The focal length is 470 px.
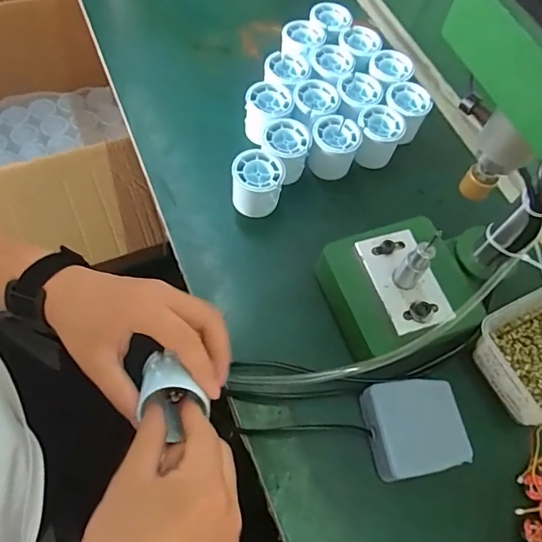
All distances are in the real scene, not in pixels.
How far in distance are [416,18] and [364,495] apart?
80.9 cm

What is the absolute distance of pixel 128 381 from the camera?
360mm

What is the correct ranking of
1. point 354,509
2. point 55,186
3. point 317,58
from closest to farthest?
1. point 354,509
2. point 317,58
3. point 55,186

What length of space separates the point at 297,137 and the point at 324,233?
4.39 inches

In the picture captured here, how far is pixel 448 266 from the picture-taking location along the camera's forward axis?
1.580 feet

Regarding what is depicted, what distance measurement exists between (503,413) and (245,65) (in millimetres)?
526

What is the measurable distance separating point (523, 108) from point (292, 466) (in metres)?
0.33

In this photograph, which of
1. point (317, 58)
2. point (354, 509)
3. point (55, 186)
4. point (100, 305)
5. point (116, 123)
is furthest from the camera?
point (116, 123)

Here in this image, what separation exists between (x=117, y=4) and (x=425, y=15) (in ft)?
1.75

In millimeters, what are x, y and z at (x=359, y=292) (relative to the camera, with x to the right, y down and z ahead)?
(83, 20, 444)

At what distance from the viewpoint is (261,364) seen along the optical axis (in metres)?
0.44

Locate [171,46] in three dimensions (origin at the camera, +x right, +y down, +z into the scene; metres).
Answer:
(-0.142, -0.320, 0.674)

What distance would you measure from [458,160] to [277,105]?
0.801 ft

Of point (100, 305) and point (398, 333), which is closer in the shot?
point (100, 305)

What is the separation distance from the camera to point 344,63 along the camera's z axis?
1.916 ft

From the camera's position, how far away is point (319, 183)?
21.99 inches

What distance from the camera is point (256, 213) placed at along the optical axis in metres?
0.53

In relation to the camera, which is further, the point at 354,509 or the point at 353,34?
the point at 353,34

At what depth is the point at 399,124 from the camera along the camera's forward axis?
0.54 metres

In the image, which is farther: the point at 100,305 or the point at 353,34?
the point at 353,34

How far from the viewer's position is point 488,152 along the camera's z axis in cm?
28.2

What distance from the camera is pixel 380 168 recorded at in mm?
582

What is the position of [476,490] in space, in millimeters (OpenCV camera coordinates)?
(184, 196, 422)
